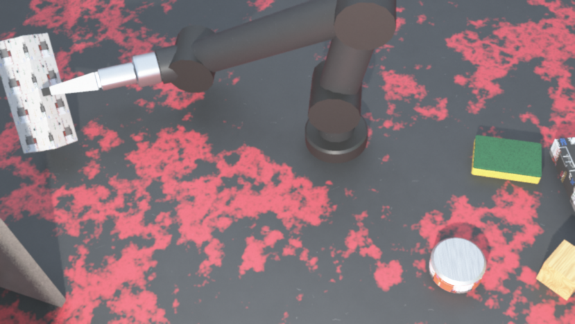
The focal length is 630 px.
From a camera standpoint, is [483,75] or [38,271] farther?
[483,75]

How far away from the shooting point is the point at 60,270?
3.488 ft

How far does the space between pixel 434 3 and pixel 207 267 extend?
79.2 cm

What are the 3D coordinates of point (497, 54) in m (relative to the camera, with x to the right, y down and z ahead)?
(0.434, -0.221, 1.300)

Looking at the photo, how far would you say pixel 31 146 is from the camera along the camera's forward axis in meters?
1.158

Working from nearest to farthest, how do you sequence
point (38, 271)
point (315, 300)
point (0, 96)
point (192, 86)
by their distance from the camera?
point (38, 271) < point (315, 300) < point (192, 86) < point (0, 96)

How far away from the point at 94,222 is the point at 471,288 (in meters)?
0.650

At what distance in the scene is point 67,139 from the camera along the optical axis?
1174 millimetres

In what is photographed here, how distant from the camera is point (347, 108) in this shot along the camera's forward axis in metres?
1.048

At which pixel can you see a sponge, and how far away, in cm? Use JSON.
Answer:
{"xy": [507, 159], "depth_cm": 110.9}

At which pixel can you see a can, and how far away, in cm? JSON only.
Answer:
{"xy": [457, 265], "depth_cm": 98.0}

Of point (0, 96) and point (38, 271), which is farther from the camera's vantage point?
point (0, 96)

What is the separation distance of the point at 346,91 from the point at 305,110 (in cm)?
21.5

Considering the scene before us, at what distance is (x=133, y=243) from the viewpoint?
108.6cm

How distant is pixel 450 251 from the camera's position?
0.995 meters

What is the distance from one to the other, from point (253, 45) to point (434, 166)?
0.390m

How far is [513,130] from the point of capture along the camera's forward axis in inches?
46.35

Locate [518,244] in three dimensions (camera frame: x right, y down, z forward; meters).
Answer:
(0.379, 0.135, 1.033)

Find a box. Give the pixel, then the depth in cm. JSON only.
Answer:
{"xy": [26, 97], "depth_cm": 113.3}

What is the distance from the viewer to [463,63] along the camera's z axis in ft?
4.241
